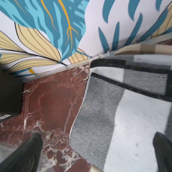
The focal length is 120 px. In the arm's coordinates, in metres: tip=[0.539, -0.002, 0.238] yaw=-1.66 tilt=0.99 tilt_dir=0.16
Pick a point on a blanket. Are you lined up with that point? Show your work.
Blanket: pixel (139, 113)
Going straight down, the gripper lands at: (122, 138)
Error right in the picture ≈ 0.034 m
Error up in the picture ≈ 0.033 m
Picture right, in the arm's axes = (cos(yaw), sin(yaw)) = (cos(-1.66), sin(-1.66)) = (-0.089, -0.996)
Picture up, in the arm's axes = (-sin(yaw), cos(yaw)) = (0.996, -0.089)
Move = error right · picture right + error up · picture up = 0.034 · (-0.089, -0.996) + 0.033 · (0.996, -0.089) = (0.030, -0.037) m
New position = tip + move = (0.539, -0.002) + (0.030, -0.037) = (0.569, -0.039) m
Distance to move = √(0.030² + (-0.037)²) = 0.048 m
Lined up (within 0.02 m)? 0.048 ≥ 0.02, so no
